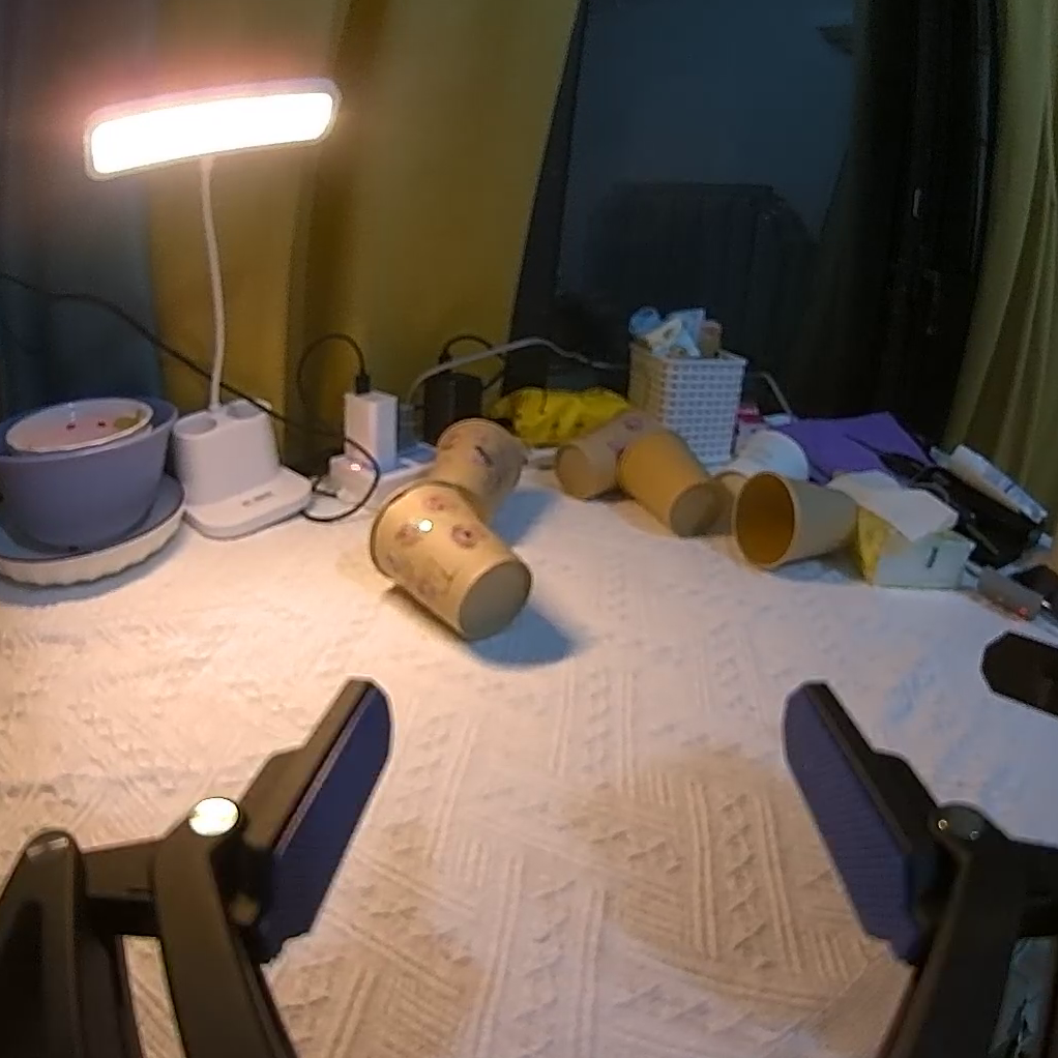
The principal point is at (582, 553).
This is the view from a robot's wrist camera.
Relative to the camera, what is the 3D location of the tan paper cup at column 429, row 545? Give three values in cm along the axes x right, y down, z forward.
(-8.6, 0.7, 34.8)
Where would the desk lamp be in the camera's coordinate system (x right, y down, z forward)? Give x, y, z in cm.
(-27.8, -3.5, 46.1)
